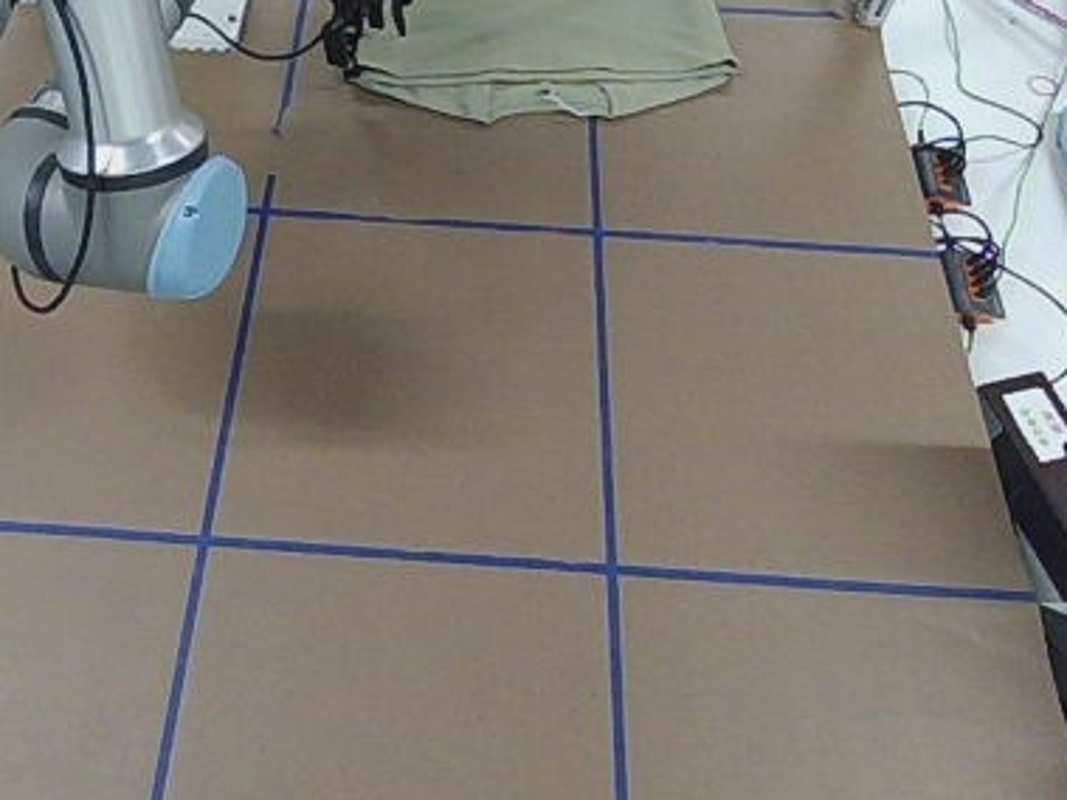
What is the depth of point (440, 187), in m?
1.273
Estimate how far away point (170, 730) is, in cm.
92.3
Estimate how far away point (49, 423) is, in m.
1.091
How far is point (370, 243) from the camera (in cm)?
122.4
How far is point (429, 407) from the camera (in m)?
1.108
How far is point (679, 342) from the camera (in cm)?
115.2
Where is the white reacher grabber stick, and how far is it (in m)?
(1057, 18), 1.584 m
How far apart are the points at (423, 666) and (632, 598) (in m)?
0.208
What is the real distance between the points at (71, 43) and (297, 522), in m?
0.527
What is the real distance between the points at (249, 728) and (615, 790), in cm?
32.3
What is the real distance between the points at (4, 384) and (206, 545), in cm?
29.4
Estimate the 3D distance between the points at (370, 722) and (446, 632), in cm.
10.5
